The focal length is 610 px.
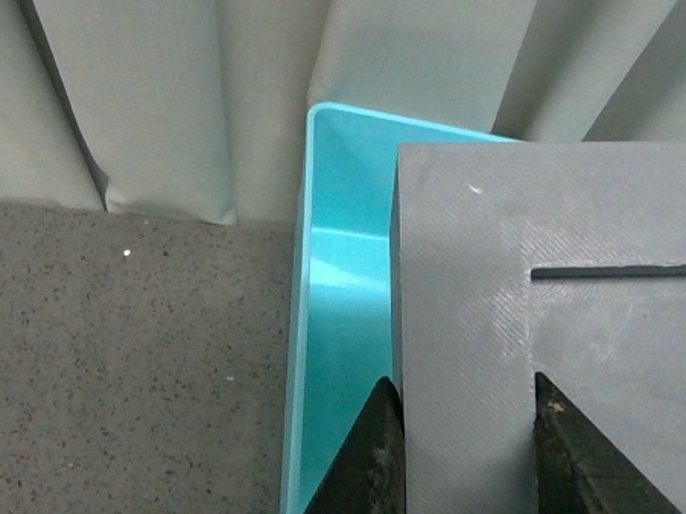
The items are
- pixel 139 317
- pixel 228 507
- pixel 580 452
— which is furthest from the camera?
pixel 139 317

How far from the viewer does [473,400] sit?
0.088 meters

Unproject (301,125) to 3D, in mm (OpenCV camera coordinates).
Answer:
(-23, -77, 364)

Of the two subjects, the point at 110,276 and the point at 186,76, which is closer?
the point at 186,76

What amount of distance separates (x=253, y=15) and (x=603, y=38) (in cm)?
17.9

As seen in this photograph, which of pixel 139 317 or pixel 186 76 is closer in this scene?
pixel 186 76

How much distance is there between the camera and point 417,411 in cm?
8.8

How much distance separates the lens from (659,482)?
0.097m

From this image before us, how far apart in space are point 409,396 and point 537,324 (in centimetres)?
2.8

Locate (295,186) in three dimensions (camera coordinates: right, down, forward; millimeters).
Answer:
(-30, -45, 400)

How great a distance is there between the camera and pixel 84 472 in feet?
1.000

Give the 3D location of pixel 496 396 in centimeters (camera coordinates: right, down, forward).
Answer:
(2.3, 2.1, 8.8)

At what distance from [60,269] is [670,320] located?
1.139ft

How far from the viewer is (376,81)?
0.329 m

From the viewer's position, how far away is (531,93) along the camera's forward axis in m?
0.360

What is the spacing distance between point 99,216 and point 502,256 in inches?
13.82

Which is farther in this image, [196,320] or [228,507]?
[196,320]

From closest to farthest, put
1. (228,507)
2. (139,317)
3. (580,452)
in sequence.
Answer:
(580,452)
(228,507)
(139,317)

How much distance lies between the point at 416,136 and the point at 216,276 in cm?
15.0

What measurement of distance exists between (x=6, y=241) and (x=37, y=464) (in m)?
0.138

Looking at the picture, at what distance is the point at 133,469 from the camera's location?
0.310 metres

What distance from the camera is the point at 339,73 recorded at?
1.057 ft

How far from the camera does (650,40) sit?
309mm
